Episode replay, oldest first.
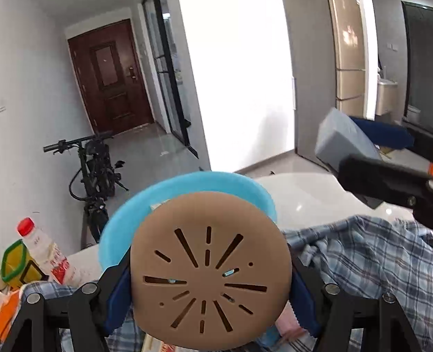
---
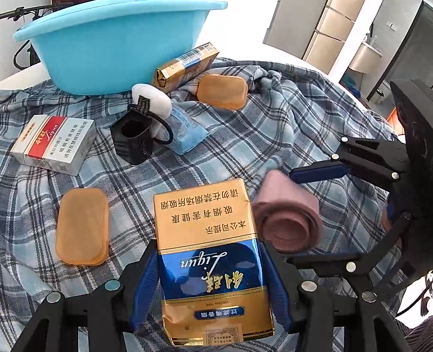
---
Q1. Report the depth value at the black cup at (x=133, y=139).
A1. 0.16 meters

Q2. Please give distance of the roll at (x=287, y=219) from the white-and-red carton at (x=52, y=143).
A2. 0.22 meters

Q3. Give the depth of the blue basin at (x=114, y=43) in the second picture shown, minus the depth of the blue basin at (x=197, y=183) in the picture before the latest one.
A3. -0.31 meters

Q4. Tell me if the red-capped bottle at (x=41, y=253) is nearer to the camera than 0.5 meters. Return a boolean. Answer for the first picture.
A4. true

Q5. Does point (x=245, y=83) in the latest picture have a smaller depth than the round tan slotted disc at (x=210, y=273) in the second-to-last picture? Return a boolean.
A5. false

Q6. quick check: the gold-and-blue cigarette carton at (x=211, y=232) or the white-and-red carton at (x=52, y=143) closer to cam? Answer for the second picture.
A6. the gold-and-blue cigarette carton

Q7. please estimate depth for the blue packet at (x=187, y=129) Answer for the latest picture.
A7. 0.20 meters

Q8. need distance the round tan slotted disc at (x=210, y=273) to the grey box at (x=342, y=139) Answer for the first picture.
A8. 0.08 meters

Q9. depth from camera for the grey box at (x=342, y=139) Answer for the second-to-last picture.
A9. 0.08 meters

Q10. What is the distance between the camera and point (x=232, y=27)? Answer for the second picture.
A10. 1.48 meters

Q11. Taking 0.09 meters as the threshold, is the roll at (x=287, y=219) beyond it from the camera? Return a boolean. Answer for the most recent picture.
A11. true

